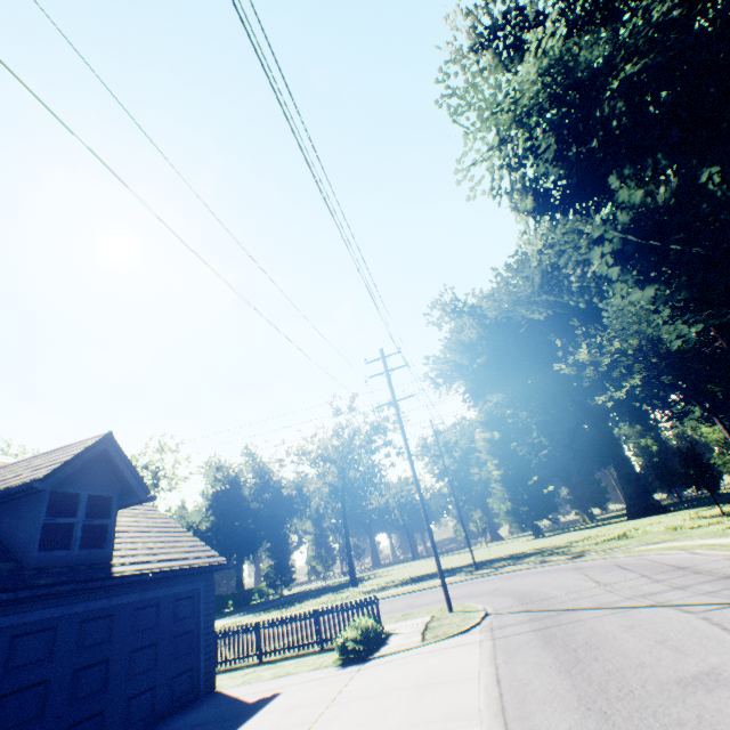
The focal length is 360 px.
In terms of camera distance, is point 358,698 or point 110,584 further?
point 110,584

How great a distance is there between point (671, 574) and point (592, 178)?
61.4ft

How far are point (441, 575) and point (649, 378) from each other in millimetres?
24765

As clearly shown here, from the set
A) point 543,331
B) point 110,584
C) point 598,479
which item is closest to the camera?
point 110,584

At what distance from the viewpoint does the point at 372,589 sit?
33.5 metres

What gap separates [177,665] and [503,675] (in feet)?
29.4

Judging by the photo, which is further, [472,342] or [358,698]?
[472,342]

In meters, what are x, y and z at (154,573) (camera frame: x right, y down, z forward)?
(-5.89, 5.82, 10.21)

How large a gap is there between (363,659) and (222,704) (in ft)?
12.6

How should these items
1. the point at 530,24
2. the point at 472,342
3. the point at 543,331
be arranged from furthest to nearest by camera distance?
the point at 472,342 > the point at 543,331 > the point at 530,24

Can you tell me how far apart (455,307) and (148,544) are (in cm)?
4428

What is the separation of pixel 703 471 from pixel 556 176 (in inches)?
954

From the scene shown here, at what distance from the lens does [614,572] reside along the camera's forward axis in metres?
14.7

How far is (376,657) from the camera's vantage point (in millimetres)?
10422

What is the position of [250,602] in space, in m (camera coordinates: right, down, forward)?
(-19.40, 40.25, 61.78)

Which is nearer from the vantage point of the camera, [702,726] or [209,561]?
[702,726]

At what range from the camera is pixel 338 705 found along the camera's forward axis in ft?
24.9

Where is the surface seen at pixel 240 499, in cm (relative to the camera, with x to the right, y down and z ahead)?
(-2051, 2201, 5994)

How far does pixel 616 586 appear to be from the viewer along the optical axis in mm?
12141

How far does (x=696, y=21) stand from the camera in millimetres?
18203

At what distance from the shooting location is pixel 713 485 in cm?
2644

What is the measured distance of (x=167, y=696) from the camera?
972 cm

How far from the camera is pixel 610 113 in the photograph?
2003cm
